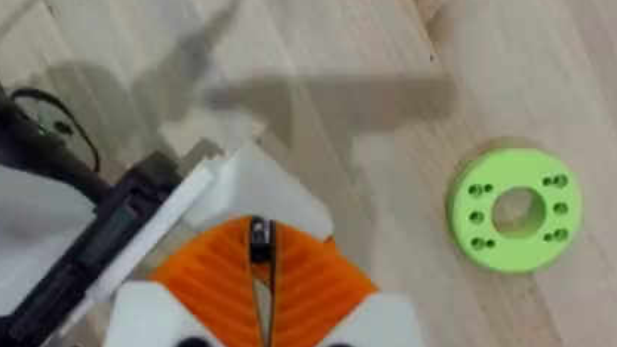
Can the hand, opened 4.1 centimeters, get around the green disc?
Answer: Nope
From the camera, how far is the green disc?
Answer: Approximately 38.5 centimeters
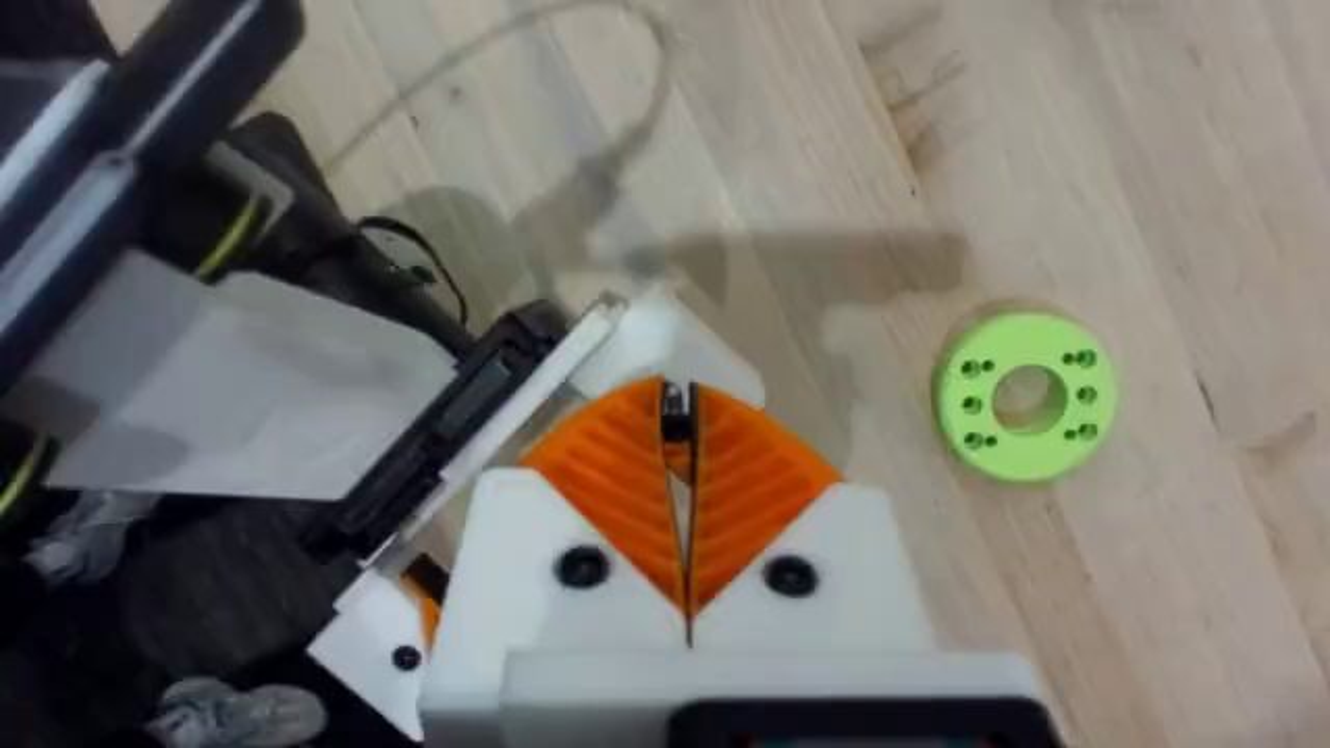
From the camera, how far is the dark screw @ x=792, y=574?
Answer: Approximately 12.5 centimeters
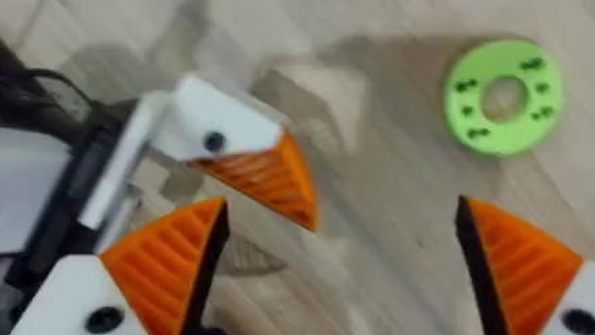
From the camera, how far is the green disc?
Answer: Approximately 37.3 centimeters
